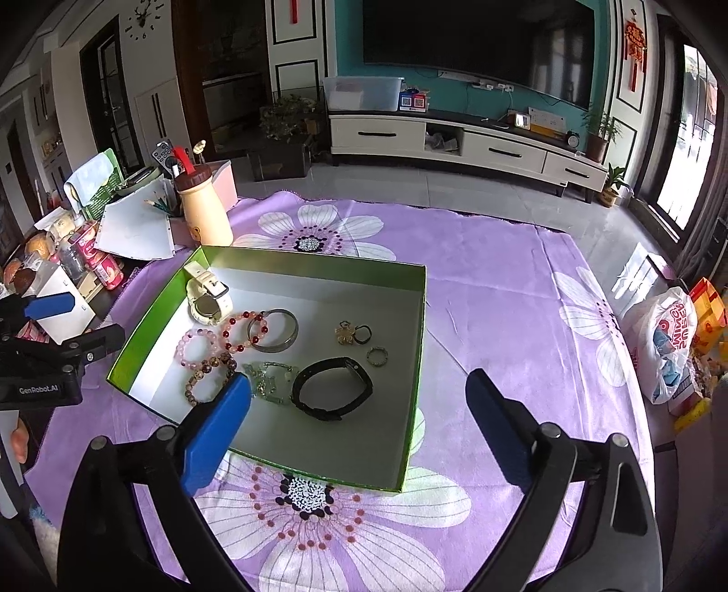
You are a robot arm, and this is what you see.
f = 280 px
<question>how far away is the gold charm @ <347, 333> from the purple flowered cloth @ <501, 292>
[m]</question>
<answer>0.214 m.</answer>
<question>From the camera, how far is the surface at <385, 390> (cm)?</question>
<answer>25.5 cm.</answer>
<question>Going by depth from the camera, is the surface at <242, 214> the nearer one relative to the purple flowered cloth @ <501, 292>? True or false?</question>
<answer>False.</answer>
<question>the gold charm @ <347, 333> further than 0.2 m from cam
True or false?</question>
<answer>True.</answer>
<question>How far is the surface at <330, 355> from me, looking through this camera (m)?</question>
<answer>0.284 m.</answer>
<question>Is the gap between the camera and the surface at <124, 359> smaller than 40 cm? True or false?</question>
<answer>True.</answer>
